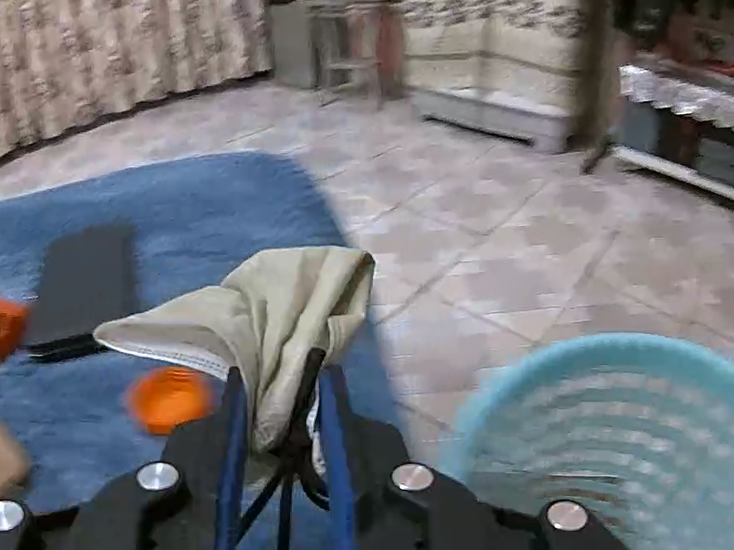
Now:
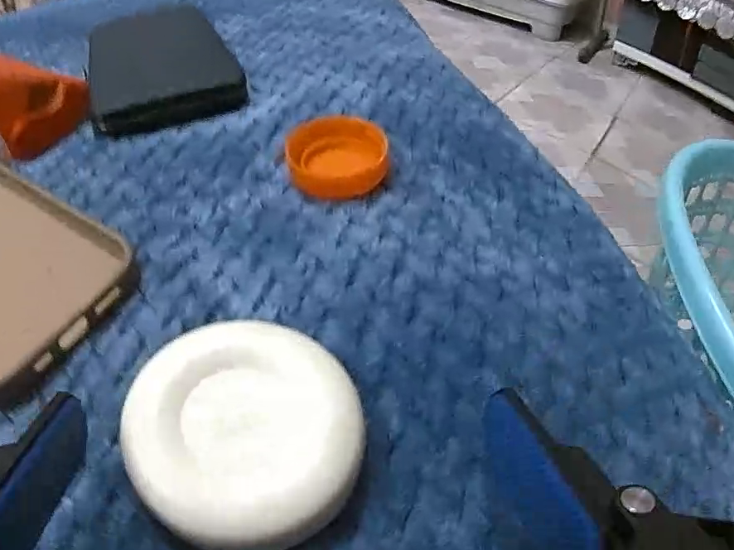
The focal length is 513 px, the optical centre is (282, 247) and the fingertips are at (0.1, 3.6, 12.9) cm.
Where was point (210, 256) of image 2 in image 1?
[80, 469]
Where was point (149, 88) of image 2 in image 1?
[67, 324]
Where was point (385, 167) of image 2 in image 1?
[207, 410]
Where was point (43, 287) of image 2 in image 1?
out of view
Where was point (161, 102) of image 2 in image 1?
[72, 340]
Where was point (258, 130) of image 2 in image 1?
[136, 367]
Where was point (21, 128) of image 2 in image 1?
out of view
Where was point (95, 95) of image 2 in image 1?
[31, 325]
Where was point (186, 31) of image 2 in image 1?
[106, 266]
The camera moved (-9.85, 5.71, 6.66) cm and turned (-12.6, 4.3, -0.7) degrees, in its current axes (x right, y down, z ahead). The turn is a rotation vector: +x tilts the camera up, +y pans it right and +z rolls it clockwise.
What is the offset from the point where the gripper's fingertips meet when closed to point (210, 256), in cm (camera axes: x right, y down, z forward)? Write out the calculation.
Same point in image 1: (80, 469)
Lens distortion: too large to triangulate
Estimated depth ≈ 17.1 cm
Right of the camera = (x − centre x) × depth ÷ focal length = (210 − 282) × 17.1 ÷ 513 = -2.4 cm
Down from the camera = (y − centre y) × depth ÷ focal length = (256 − 247) × 17.1 ÷ 513 = 0.3 cm
From the fingertips = (right, down, depth) − fingertips = (-2.4, 0.3, 17.1) − (0.1, 3.6, 12.9) = (-2.5, -3.3, 4.2) cm
If I closed now, would that point be between the fingertips? no
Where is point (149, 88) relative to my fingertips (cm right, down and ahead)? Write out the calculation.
Same point in image 1: (67, 324)
Lens distortion: too large to triangulate
Estimated depth ≈ 23.3 cm
Right of the camera ≈ -6.4 cm
Down from the camera ≈ -7.7 cm
From the fingertips = (right, down, depth) − fingertips = (-6.4, -7.7, 23.3) − (0.1, 3.6, 12.9) = (-6.5, -11.3, 10.4) cm
If I closed now, would that point be between the fingertips? no
